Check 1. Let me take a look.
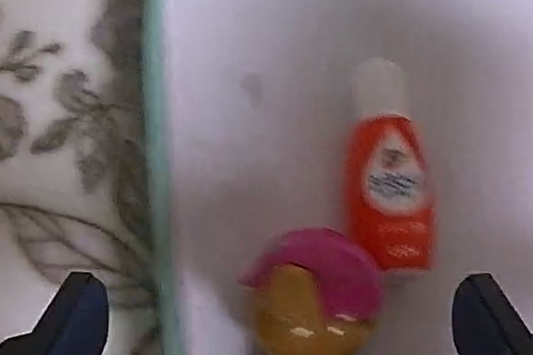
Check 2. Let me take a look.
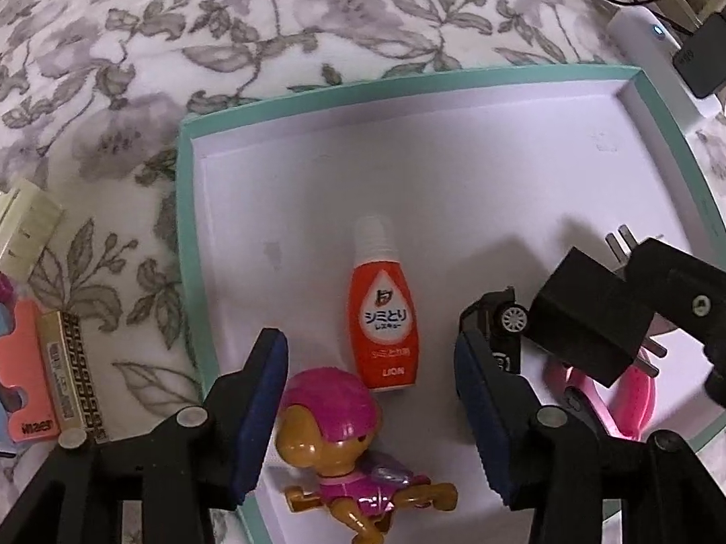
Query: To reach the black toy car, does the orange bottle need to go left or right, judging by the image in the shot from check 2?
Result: Right.
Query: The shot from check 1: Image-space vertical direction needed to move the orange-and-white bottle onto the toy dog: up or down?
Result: Down.
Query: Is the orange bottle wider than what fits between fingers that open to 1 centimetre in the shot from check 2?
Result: Yes.
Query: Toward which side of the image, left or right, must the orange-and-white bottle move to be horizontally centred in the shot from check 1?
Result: Left.
